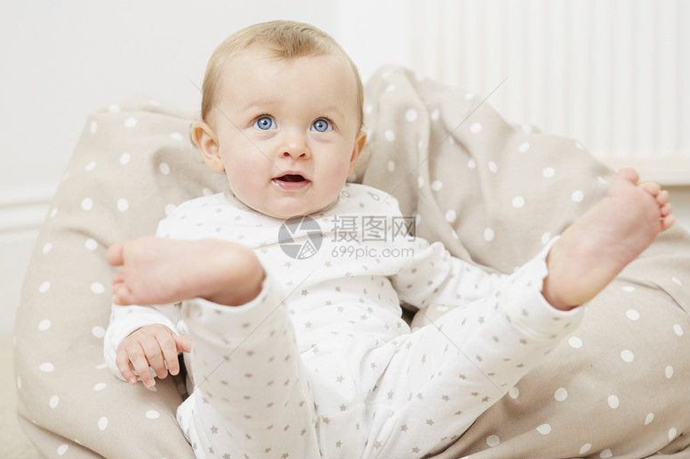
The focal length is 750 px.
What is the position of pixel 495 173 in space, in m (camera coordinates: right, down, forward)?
(0.22, -0.08, 1.10)

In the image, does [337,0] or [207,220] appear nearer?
[207,220]

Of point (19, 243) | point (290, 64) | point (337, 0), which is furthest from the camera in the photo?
point (337, 0)

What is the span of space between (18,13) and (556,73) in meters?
1.23

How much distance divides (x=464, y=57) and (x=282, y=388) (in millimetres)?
1431

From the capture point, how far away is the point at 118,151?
41.2 inches

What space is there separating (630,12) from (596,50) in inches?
4.5

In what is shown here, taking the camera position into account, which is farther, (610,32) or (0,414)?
(610,32)

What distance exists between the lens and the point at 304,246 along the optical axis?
2.92ft

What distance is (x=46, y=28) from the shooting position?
157 centimetres

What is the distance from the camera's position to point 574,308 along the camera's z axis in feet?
1.93

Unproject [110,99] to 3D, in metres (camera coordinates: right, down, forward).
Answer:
(-0.52, -0.29, 1.67)

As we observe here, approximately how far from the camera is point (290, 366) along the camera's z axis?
609 millimetres

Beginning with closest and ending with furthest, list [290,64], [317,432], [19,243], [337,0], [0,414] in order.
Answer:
[317,432] → [290,64] → [0,414] → [19,243] → [337,0]

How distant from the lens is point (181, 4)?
172 centimetres

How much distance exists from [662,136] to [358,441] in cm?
143

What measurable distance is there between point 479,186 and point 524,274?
0.49 m

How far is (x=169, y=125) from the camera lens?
1.11 metres

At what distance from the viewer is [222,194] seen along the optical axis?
983mm

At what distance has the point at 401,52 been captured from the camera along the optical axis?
194 cm

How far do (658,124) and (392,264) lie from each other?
1203 mm

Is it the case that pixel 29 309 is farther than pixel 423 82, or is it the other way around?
pixel 423 82

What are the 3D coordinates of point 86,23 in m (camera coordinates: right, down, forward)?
(-0.56, -0.44, 1.61)
